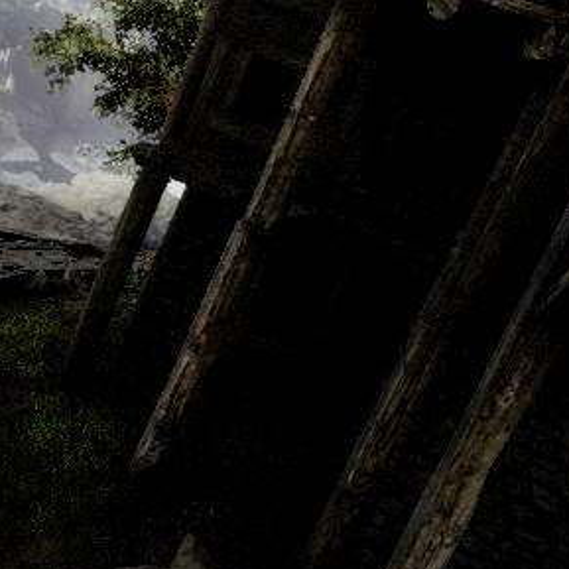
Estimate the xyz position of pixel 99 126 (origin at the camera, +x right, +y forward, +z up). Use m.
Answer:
(-22.22, 79.92, 19.30)

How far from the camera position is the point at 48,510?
268 inches

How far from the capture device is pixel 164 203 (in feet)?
109

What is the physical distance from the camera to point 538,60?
5.49 meters

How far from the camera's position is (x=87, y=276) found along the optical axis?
1787 cm

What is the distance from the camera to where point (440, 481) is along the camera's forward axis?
4.00 m

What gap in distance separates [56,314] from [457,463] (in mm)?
12808

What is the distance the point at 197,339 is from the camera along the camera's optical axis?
23.1ft

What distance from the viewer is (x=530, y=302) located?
145 inches

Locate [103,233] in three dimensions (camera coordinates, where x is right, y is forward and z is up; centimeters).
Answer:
(-688, 2531, 198)

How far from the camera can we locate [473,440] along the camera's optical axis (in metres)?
3.90

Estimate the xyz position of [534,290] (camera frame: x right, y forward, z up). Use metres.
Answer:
(1.54, 3.70, -0.04)

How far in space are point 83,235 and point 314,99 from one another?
19.1 meters

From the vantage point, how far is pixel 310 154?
6556 millimetres
